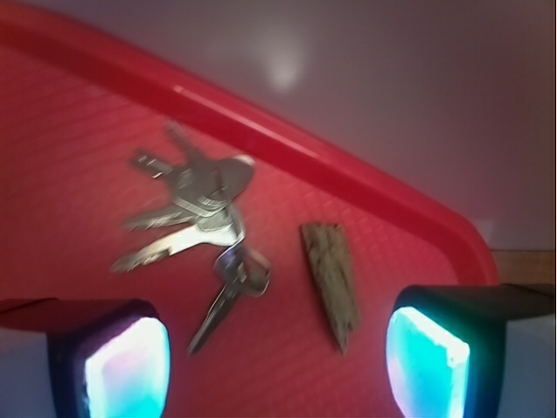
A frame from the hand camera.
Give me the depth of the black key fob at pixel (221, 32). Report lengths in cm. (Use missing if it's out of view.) missing
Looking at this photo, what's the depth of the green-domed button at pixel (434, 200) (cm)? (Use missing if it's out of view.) missing
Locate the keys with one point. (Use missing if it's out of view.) (195, 210)
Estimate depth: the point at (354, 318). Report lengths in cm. roughly 14.8 centimetres
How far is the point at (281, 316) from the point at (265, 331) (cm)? roughly 1.1 centimetres
